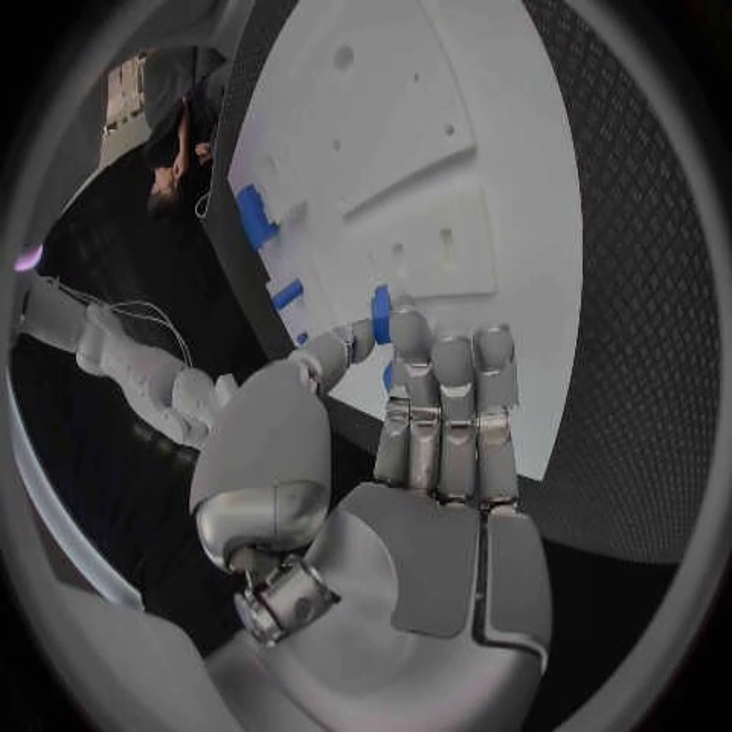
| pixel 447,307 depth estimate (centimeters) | 14.6 |
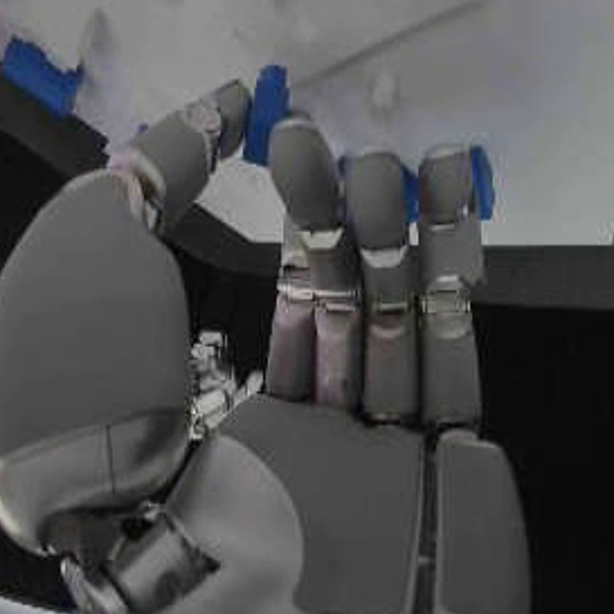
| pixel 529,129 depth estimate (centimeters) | 11.0 |
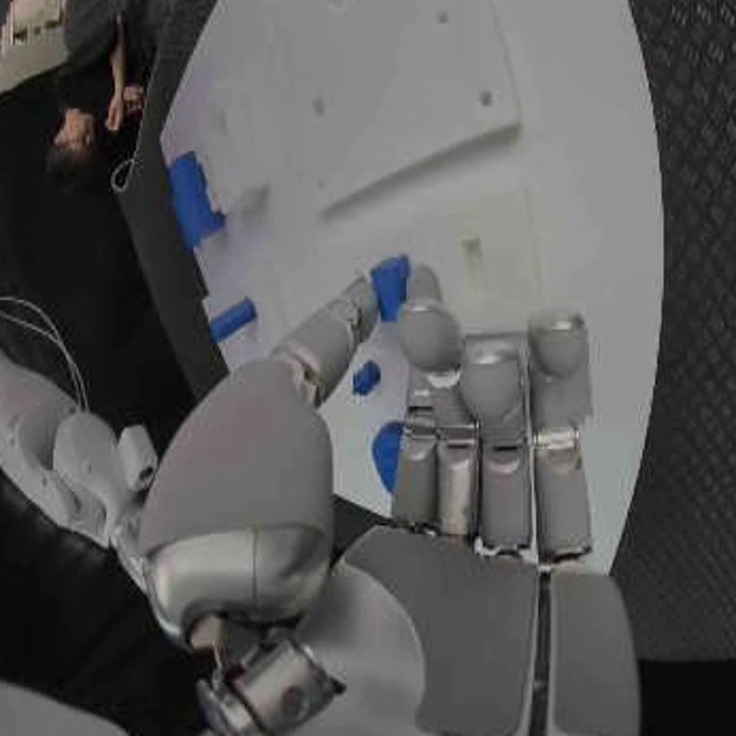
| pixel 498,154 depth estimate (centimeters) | 9.6 |
